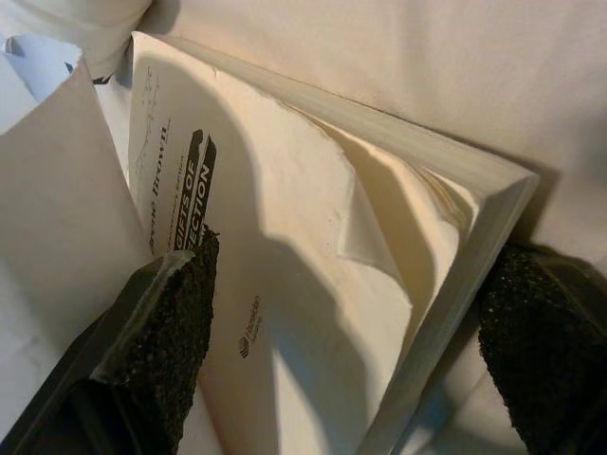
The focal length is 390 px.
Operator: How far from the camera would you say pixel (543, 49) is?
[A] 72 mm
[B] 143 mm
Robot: [A] 72 mm
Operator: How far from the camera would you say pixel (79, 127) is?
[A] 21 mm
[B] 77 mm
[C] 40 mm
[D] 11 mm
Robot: [B] 77 mm
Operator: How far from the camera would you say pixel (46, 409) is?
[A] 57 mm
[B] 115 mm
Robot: [A] 57 mm
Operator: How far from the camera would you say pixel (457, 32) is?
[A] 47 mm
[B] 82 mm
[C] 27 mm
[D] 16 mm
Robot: [B] 82 mm
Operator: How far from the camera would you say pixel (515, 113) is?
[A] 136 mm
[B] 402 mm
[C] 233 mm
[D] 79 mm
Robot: [D] 79 mm
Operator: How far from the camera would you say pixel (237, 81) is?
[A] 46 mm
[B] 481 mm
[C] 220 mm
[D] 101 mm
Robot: [D] 101 mm
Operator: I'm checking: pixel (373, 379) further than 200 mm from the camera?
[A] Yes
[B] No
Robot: [B] No
